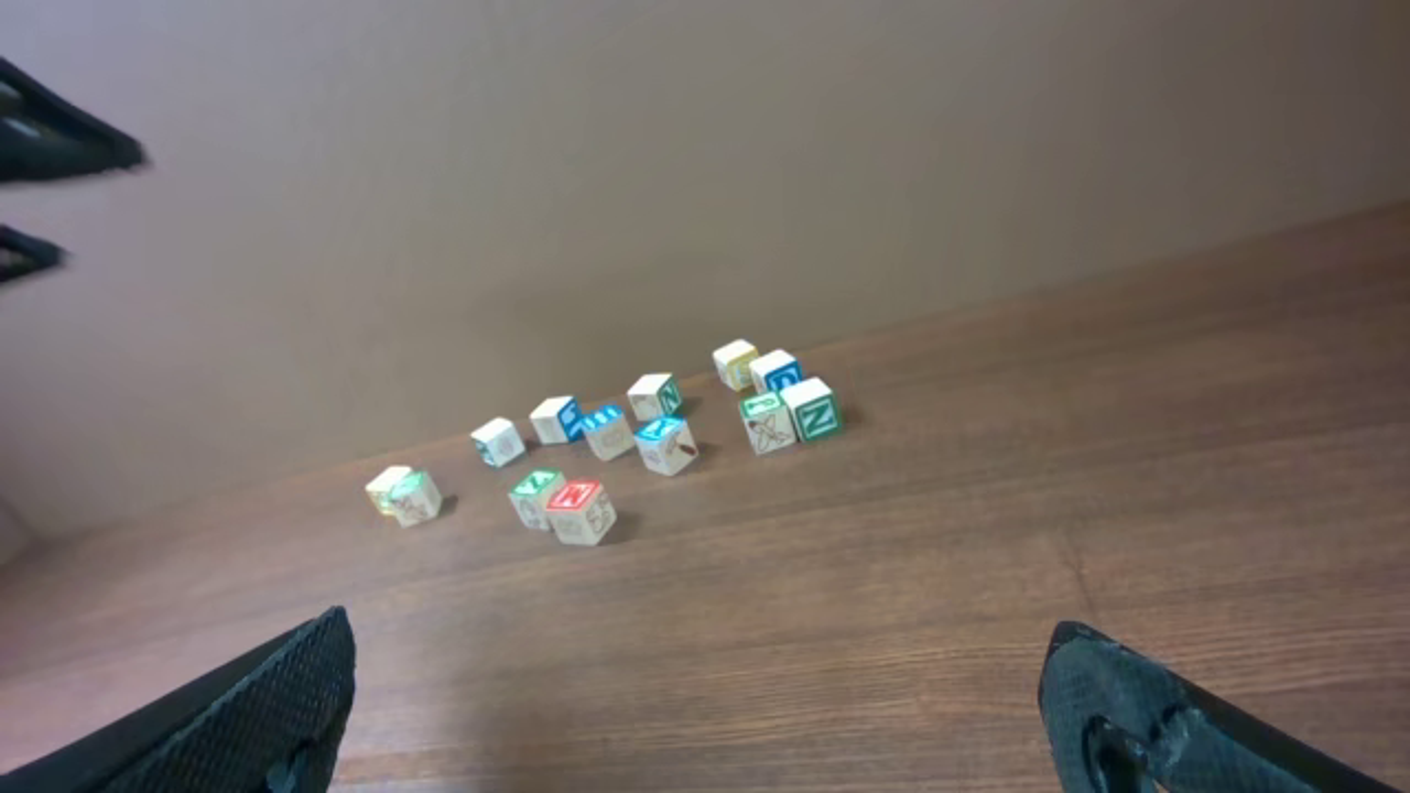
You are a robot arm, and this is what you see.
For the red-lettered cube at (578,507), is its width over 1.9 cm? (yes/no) Yes.
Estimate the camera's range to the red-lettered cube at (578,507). It's 45.4 cm away.
